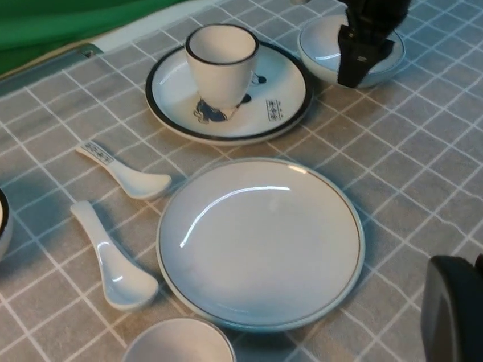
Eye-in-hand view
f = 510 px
In camera coordinates, the spoon at (128, 283) has a depth of 43 centimeters.
The width across the black-rimmed cup at (222, 45) works out to 7 centimeters.
The plate at (260, 247) measures 18 centimeters across.
Ranking the plate at (260, 247) and the black-rimmed cup at (222, 45) by depth, the farther comes out as the black-rimmed cup.
